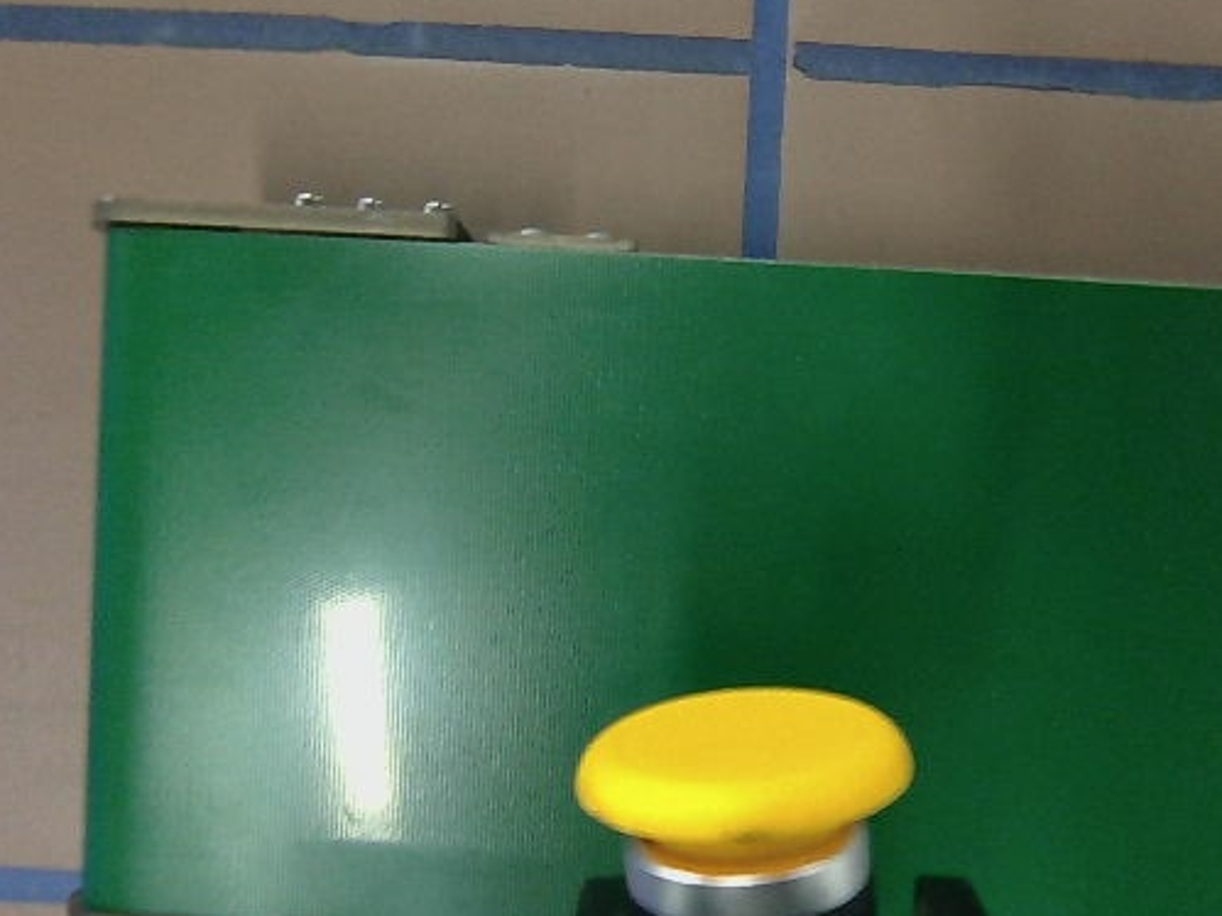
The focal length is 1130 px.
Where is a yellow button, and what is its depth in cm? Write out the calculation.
Pixel: (750, 777)
Edges: (576, 778), (912, 778)
Size in the image = 912 − 576 = 336 px
True size ≈ 4.5 cm
Depth = focal length × true size / size in the image = 1130 × 4.5 / 336 = 15.1 cm
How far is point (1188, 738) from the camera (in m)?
0.227
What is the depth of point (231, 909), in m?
0.225
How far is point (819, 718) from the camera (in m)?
0.162
